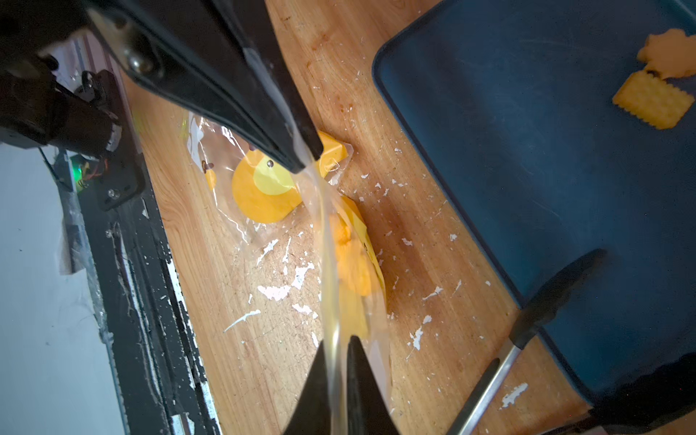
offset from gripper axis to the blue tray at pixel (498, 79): 16.2 cm right and 9.0 cm up
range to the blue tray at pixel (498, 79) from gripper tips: 28.8 cm
